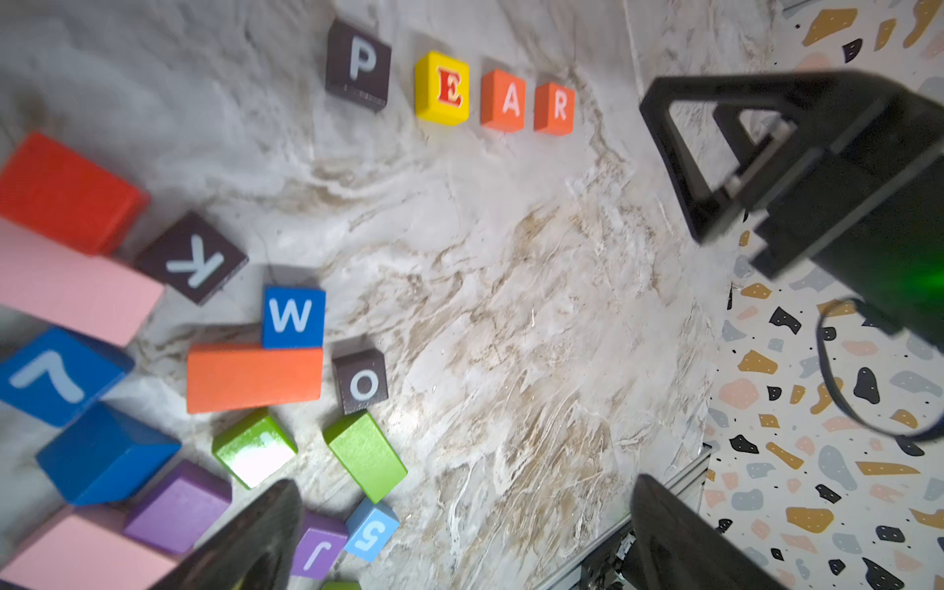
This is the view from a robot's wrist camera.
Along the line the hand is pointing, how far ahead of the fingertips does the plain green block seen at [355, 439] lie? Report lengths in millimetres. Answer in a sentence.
The forward offset of the plain green block seen at [355, 439] from the gripper's fingertips along the tool axis is 88 mm.
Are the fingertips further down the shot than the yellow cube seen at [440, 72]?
Yes.
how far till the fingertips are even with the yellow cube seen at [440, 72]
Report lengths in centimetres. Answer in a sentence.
Along where the gripper points, the separation between its tips and the yellow cube seen at [440, 72] is 16.8 cm.
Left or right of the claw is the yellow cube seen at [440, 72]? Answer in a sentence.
The yellow cube seen at [440, 72] is positioned to the gripper's left.
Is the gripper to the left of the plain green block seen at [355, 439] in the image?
no
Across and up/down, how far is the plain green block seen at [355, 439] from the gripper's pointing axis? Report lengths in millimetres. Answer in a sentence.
Aligning the claw with the plain green block seen at [355, 439] in the tool frame takes 69 mm to the left and 75 mm down.
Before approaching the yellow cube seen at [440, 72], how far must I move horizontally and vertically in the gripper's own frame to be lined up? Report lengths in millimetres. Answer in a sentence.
The sideways and vertical offset from the gripper's axis to the yellow cube seen at [440, 72] is 15 mm to the left and 115 mm up.
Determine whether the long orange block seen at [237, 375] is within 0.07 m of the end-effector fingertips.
no
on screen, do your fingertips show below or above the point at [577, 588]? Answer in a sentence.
In the picture, the fingertips are above the point at [577, 588].
